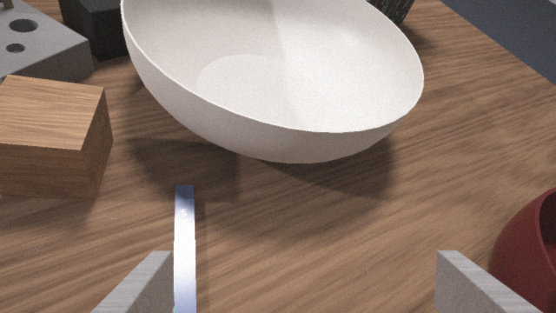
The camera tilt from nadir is 42 degrees.
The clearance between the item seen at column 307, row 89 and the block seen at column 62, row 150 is 2.4 cm.
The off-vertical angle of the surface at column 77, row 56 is 0 degrees.
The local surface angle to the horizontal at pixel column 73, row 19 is 90 degrees.
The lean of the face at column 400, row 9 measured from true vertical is 0 degrees.
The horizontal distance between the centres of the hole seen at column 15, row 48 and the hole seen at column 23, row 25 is 3.0 cm.
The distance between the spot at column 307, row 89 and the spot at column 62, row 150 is 23.7 cm.
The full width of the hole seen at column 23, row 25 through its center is 1.9 cm.
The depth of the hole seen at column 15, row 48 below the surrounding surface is 0.6 cm.
